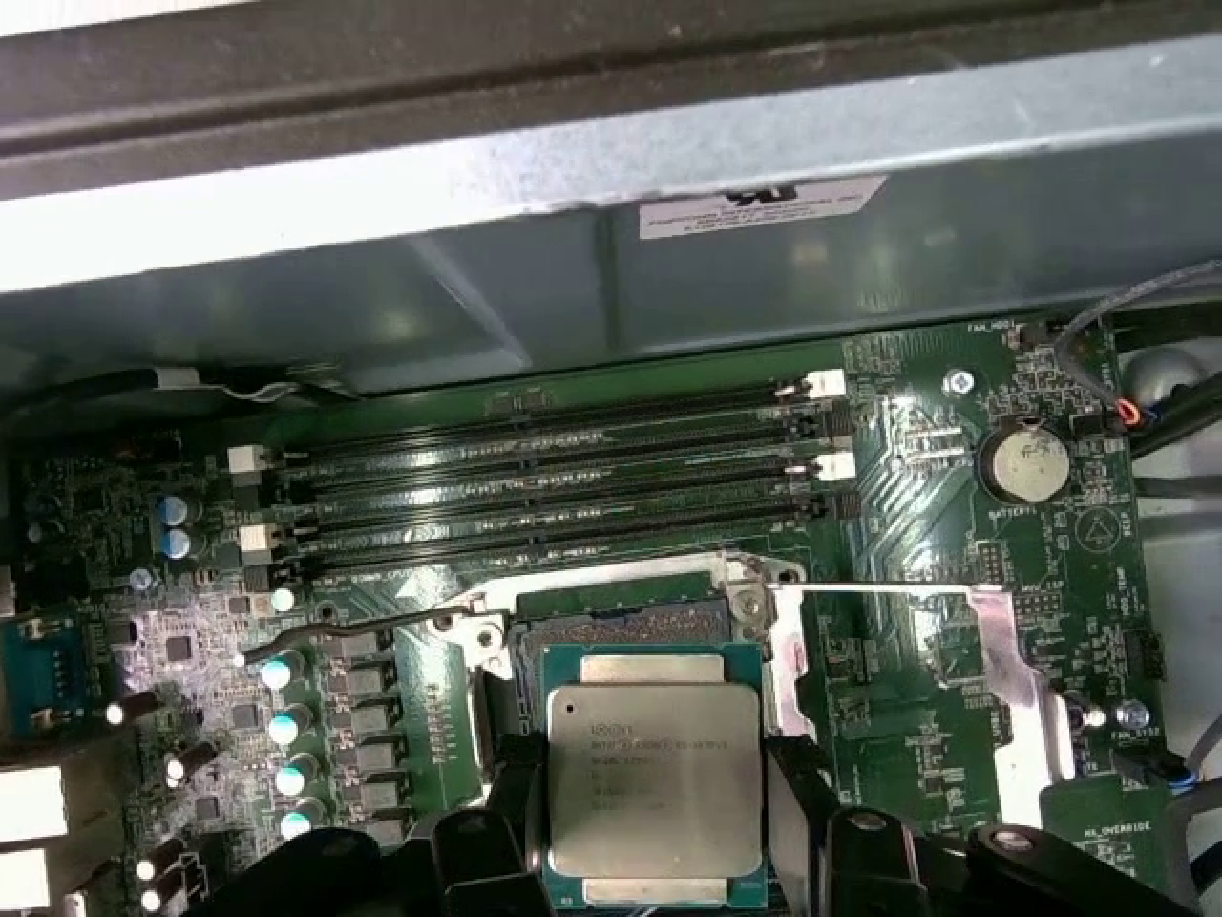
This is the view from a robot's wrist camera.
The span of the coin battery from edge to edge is 2.3cm.
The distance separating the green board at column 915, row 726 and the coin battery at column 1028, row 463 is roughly 7.7cm.
